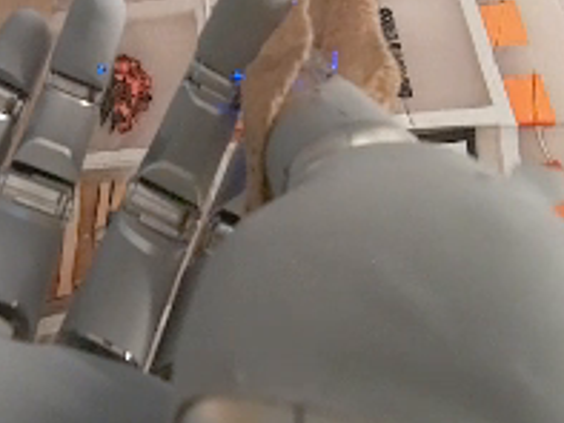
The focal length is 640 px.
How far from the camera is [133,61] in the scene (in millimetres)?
713

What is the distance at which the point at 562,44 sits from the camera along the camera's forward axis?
30.32 inches

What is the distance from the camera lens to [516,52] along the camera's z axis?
2.495 feet

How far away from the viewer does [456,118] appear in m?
0.719

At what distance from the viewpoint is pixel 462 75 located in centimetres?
74.3

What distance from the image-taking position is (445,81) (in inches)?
29.05
